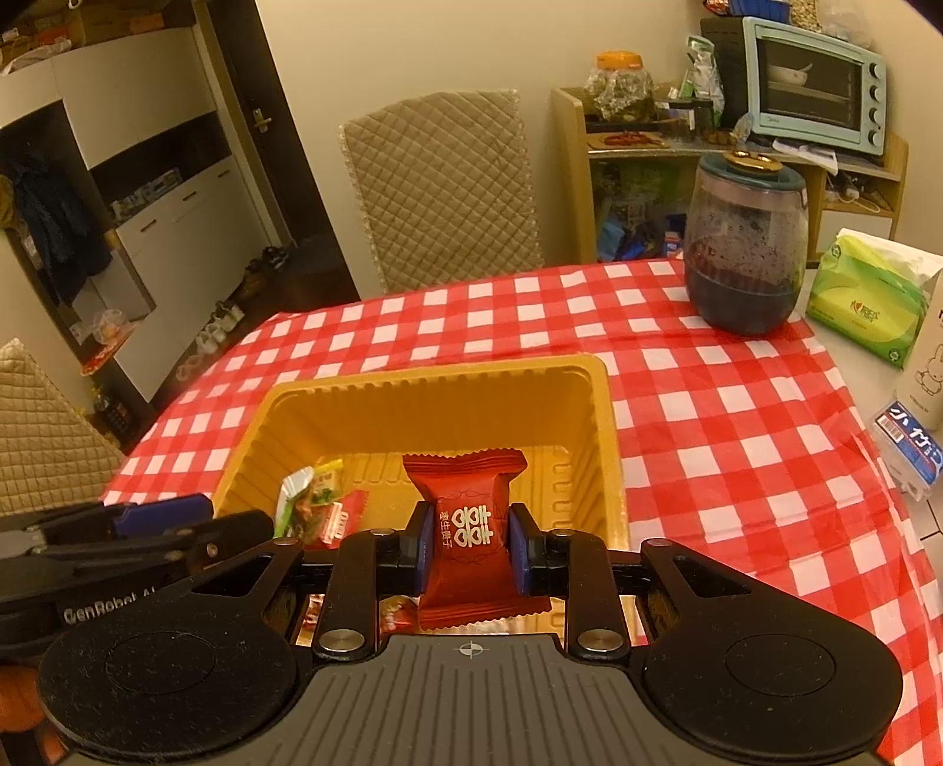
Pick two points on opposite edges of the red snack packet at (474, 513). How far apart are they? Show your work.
Real span ≈ 5.5 cm
Edges: (468, 454), (485, 620)
Apparent span = √((485 − 468)² + (620 − 454)²) = 167 px
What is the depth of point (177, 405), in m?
0.490
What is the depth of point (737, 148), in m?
0.700
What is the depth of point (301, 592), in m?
0.083
